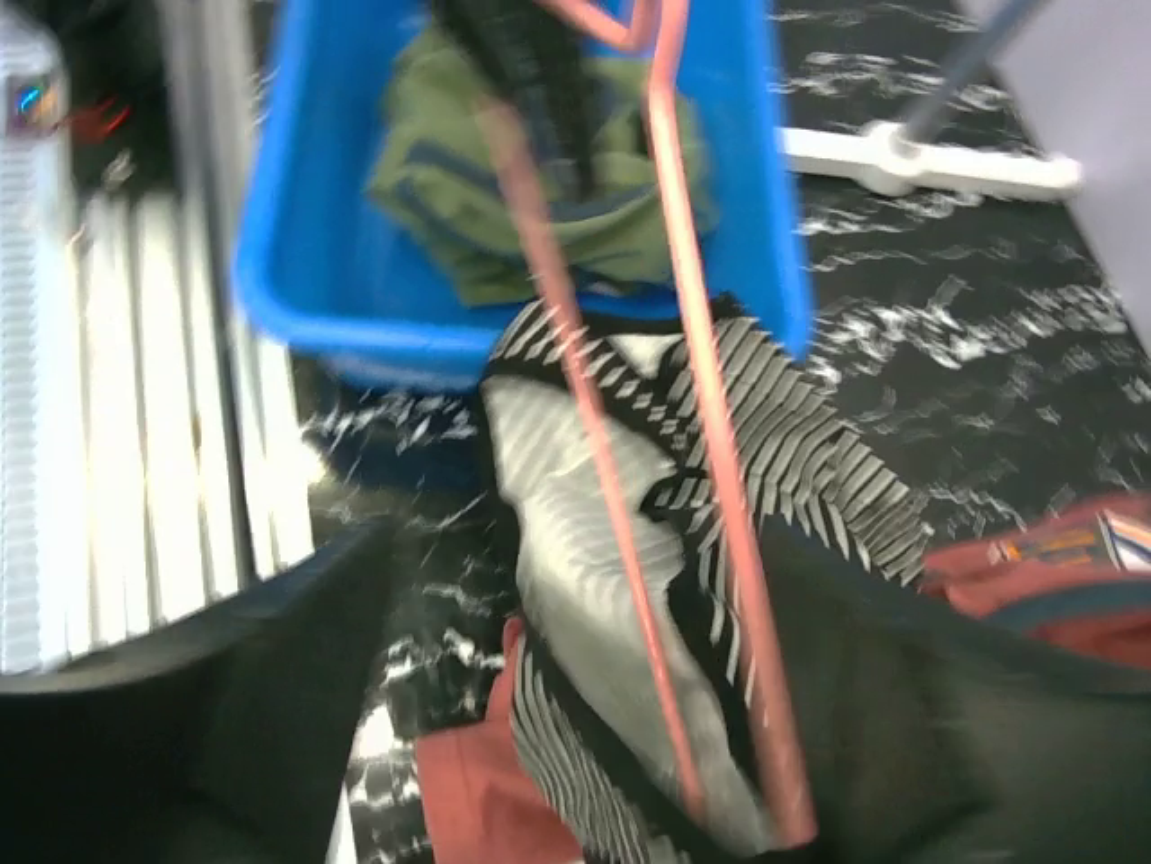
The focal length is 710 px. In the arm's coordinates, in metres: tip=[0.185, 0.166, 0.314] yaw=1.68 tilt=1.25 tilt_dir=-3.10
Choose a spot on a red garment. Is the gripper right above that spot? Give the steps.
Red garment: at (486, 814)
Spot straight below the gripper: (479, 652)
Gap right in the image ≈ 0.002 m
Gap up in the image ≈ -0.082 m
Image right, in the arm's axes = (cos(yaw), sin(yaw)) = (cos(1.68), sin(1.68)) = (-0.109, 0.994)
Image up, in the arm's axes = (-sin(yaw), cos(yaw)) = (-0.994, -0.109)
Move = gap right * image right + gap up * image up = 0.002 * (-0.109, 0.994) + (-0.082) * (-0.994, -0.109) = (0.081, 0.011) m
Goal = tip + move = (0.185, 0.166) + (0.081, 0.011) = (0.266, 0.177) m
Distance to move = sqrt(0.081^2 + 0.011^2) = 0.082 m
Lined up (within 0.02 m)? 0.082 >= 0.02, so no
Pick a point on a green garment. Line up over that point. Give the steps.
Green garment: at (434, 179)
Spot straight below the gripper: (479, 652)
Gap right in the image ≈ -0.045 m
Gap up in the image ≈ 0.245 m
Image right, in the arm's axes = (cos(yaw), sin(yaw)) = (cos(1.68), sin(1.68)) = (-0.109, 0.994)
Image up, in the arm's axes = (-sin(yaw), cos(yaw)) = (-0.994, -0.109)
Move = gap right * image right + gap up * image up = -0.045 * (-0.109, 0.994) + 0.245 * (-0.994, -0.109) = (-0.239, -0.071) m
Goal = tip + move = (0.185, 0.166) + (-0.239, -0.071) = (-0.054, 0.095) m
Distance to move = sqrt((-0.239)^2 + (-0.071)^2) = 0.249 m
Lined up to begin with (within 0.02 m)? 0.249 >= 0.02, so no
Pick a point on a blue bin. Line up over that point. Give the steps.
Blue bin: at (333, 279)
Spot straight below the gripper: (479, 652)
Gap right in the image ≈ -0.109 m
Gap up in the image ≈ 0.230 m
Image right, in the arm's axes = (cos(yaw), sin(yaw)) = (cos(1.68), sin(1.68)) = (-0.109, 0.994)
Image up, in the arm's axes = (-sin(yaw), cos(yaw)) = (-0.994, -0.109)
Move = gap right * image right + gap up * image up = -0.109 * (-0.109, 0.994) + 0.230 * (-0.994, -0.109) = (-0.217, -0.133) m
Goal = tip + move = (0.185, 0.166) + (-0.217, -0.133) = (-0.032, 0.033) m
Distance to move = sqrt((-0.217)^2 + (-0.133)^2) = 0.255 m
Lined up to begin with (within 0.02 m)? 0.255 >= 0.02, so no
